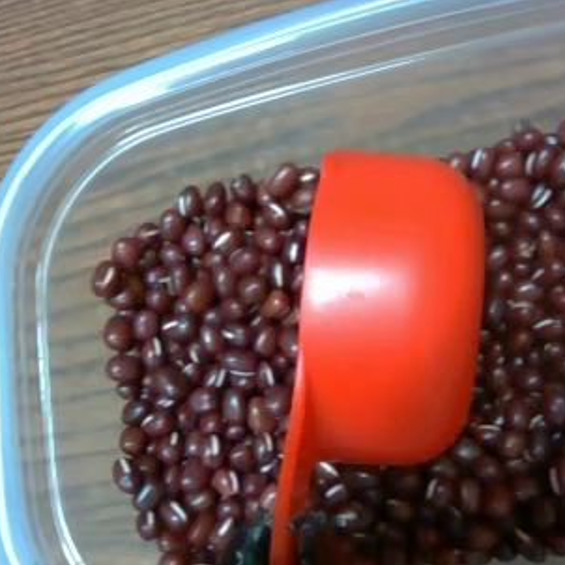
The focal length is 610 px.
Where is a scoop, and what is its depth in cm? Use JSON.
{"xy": [393, 260], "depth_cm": 9.7}
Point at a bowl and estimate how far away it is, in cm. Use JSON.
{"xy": [403, 75], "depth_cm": 18.2}
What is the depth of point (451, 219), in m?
0.101
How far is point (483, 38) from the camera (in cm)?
17.9
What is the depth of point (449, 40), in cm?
18.1
